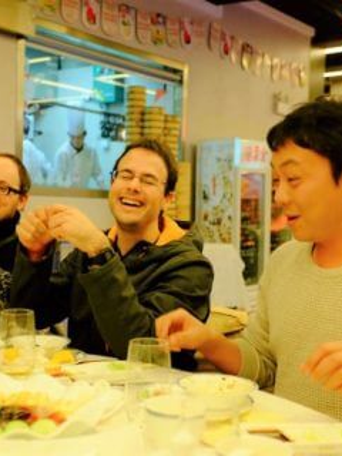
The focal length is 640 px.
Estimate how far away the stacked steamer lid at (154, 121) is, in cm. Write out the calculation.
Edge pixels: (155, 106), (153, 139)
Physical span ≈ 29.5 cm
Span in the image = √((155 - 153)² + (139 - 106)²) = 33 px
Distance = focal length × physical span / span in the image = 640 × 29.5 / 33 = 572.1 cm
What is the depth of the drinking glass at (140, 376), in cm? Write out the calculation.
Edge pixels: (140, 337), (134, 419)
Physical span ≈ 18.1 cm
Span in the image = √((140 - 134)² + (419 - 337)²) = 82 px
Distance = focal length × physical span / span in the image = 640 × 18.1 / 82 = 141.3 cm
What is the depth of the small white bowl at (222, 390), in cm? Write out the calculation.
Edge pixels: (178, 384), (256, 389)
Physical span ≈ 16.3 cm
Span in the image = √((256 - 178)² + (389 - 384)²) = 78 px
Distance = focal length × physical span / span in the image = 640 × 16.3 / 78 = 133.7 cm
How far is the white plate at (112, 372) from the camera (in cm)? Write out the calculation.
Edge pixels: (65, 372), (174, 372)
Physical span ≈ 27.3 cm
Span in the image = 174 - 65 = 109 px
Distance = focal length × physical span / span in the image = 640 × 27.3 / 109 = 160.3 cm
